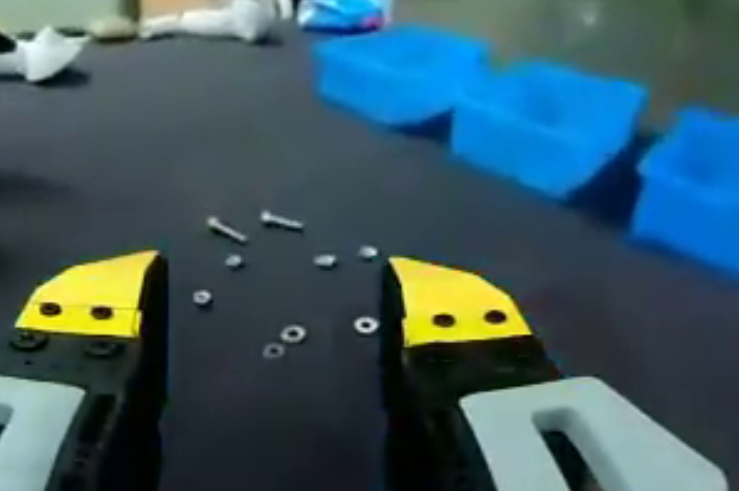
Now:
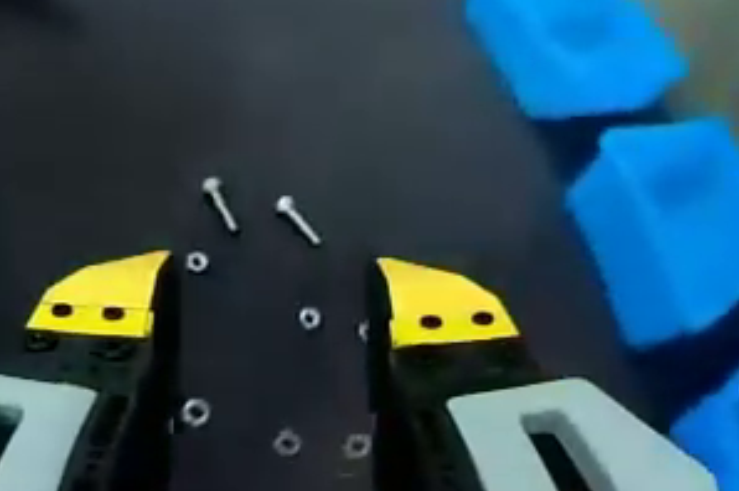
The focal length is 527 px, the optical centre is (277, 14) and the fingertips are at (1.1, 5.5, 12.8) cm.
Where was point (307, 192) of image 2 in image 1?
[277, 210]
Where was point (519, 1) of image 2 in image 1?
[359, 60]
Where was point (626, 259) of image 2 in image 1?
[517, 152]
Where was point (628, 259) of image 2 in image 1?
[520, 151]
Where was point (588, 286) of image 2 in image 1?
[503, 188]
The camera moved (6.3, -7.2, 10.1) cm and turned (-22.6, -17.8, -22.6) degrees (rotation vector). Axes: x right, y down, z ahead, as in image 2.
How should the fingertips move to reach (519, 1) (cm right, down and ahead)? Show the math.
Same point in image 1: (359, 60)
Lens distortion: large, but it has little effect on this depth
Without the rotation = (359, 60) rotated by (22.6, 17.8, 22.6) degrees = (561, -87)
Disparity in y = -87 - 1 = -88 px
Pixels from centre = -87 - 14 = -101 px
Depth = (focal length * move down - pixels from centre * move ahead) / disparity = (527 * (-7.2) - (-101) * 10.1) / (-88) = (-3794.4 - (-1020.1)) / (-88) = -2774.3 / (-88) = 31.5 cm
Right of the camera ~ 15.6 cm
Down from the camera ~ -0.8 cm
Offset = (right, down, depth) - fingertips = (15.6, -0.8, 31.5) - (1.1, 5.5, 12.8) = (14.5, -6.3, 18.7) cm
Between the fingers? no
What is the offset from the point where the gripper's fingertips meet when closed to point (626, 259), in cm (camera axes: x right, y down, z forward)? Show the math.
Same point in image 1: (517, 152)
Lens distortion: too large to triangulate
Depth by eye ~ 20.6 cm
Right of the camera ~ 18.0 cm
Down from the camera ~ 12.7 cm
Offset = (right, down, depth) - fingertips = (18.0, 12.7, 20.6) - (1.1, 5.5, 12.8) = (16.9, 7.2, 7.8) cm
Between the fingers? no
